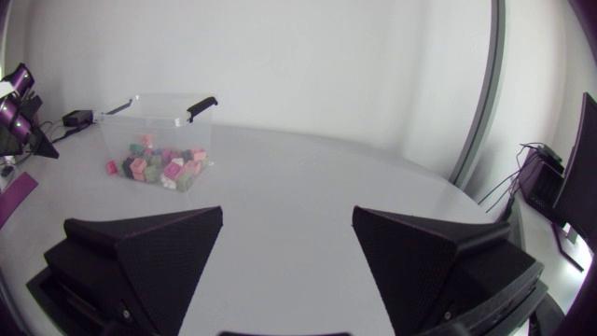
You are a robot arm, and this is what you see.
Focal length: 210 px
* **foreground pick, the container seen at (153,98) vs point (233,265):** point (233,265)
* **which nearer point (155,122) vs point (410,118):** point (155,122)
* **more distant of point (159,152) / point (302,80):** point (302,80)
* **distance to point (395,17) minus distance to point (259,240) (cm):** 19.6
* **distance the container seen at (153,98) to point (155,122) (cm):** 23.8
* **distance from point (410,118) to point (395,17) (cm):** 37.9
